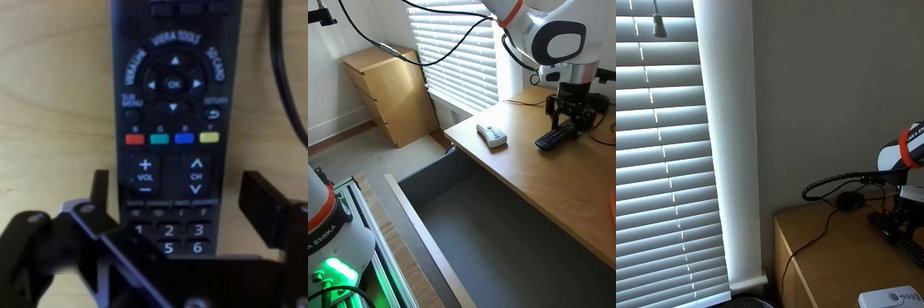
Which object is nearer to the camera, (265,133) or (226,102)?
(226,102)

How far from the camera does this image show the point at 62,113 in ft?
0.50

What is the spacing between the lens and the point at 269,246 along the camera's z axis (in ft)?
0.47

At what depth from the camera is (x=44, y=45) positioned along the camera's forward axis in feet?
0.46

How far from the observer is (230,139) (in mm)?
165

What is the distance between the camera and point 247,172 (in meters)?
0.16

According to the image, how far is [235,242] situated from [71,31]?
0.15 m

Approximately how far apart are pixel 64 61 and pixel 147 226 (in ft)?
0.28

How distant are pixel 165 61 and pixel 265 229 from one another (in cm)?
8.4

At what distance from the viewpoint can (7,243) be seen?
0.09 m

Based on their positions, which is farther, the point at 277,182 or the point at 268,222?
the point at 277,182

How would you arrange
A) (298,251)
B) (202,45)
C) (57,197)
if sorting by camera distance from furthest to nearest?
(57,197)
(202,45)
(298,251)

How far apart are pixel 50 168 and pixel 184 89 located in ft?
0.27

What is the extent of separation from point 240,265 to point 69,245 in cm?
5.8

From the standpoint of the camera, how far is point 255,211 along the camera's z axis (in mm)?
154

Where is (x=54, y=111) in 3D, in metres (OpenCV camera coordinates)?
(-0.050, -0.021, 0.152)

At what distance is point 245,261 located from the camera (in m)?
0.10

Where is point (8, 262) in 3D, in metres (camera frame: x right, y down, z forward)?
(-0.042, 0.031, 0.086)

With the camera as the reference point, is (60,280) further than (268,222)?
Yes

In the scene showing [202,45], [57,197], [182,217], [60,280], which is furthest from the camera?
[60,280]

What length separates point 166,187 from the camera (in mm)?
145

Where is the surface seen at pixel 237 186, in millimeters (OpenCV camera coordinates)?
(44, 18, 176)

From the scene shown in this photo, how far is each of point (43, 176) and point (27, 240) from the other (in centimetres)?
7.3
